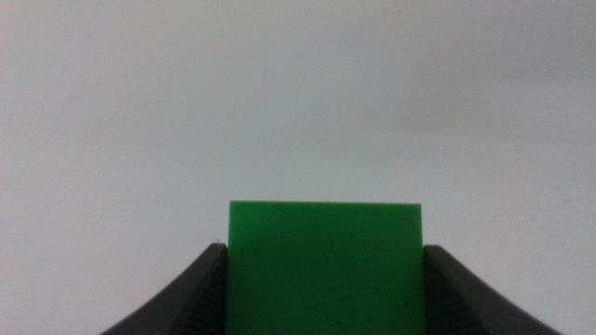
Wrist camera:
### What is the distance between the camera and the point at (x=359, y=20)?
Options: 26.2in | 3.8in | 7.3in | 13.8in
13.8in

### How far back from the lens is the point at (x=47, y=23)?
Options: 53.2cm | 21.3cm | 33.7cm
33.7cm

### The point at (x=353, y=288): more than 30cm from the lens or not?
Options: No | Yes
No

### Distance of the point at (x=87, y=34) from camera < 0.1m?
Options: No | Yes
No

